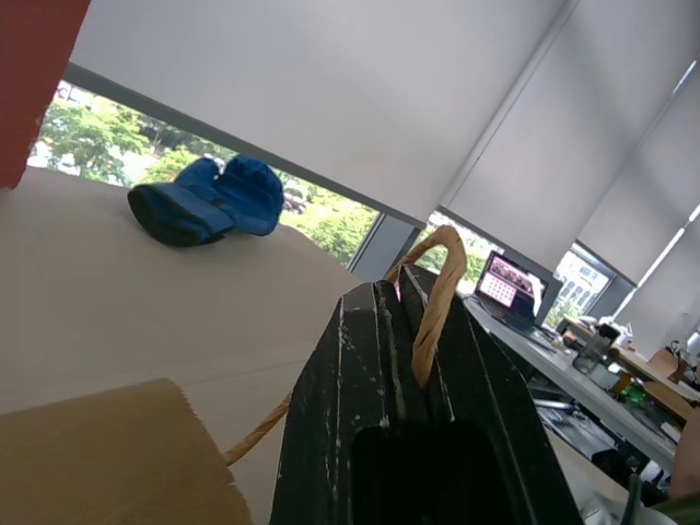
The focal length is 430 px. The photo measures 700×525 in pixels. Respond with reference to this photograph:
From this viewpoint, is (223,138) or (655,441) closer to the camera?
(223,138)

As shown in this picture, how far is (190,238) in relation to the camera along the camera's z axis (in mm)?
506

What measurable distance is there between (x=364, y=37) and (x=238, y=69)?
0.30 m

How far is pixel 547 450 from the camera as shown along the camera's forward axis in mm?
57

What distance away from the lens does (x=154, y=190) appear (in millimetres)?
517

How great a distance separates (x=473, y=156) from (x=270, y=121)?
0.80 m

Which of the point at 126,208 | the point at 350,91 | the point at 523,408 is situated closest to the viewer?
the point at 523,408

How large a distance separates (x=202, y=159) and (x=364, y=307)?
0.66m

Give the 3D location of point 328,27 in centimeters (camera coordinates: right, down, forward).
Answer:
(-4.6, -46.0, 84.4)

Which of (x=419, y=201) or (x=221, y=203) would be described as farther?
(x=419, y=201)

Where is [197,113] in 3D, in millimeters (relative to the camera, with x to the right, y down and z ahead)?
(-269, -261, 751)

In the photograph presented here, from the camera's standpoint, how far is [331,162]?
103.1 centimetres

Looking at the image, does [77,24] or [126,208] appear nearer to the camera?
[77,24]

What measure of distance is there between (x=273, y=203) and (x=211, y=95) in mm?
235

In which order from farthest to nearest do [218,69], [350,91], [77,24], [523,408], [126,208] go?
[350,91]
[218,69]
[126,208]
[77,24]
[523,408]

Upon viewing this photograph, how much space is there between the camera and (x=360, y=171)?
43.58 inches

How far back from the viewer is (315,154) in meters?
0.98

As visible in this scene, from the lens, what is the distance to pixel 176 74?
2.288 ft

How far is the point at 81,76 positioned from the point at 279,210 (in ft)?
1.08

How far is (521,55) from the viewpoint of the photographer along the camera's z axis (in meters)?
1.31

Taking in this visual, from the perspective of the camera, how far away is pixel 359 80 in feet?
3.14

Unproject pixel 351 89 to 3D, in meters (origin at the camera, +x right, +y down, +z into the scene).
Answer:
(-0.001, -0.384, 0.956)

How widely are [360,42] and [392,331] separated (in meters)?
0.96
